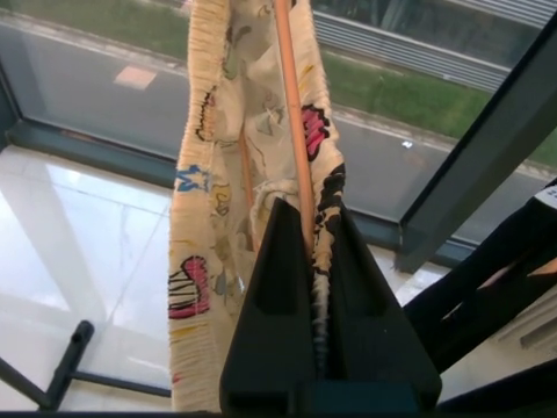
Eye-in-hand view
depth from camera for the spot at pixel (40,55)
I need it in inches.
44.8
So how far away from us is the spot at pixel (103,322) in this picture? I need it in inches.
41.6
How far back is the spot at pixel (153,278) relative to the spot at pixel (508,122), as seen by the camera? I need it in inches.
10.4
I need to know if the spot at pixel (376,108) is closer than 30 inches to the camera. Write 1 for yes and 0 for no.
0
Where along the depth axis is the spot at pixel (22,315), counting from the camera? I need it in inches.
40.8
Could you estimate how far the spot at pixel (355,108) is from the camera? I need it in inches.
42.5
